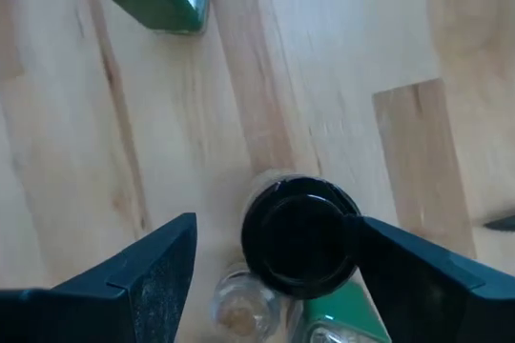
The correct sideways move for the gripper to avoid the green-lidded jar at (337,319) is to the left.
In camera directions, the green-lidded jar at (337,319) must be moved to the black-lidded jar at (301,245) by 2 centimeters left, 4 centimeters up and 3 centimeters back.
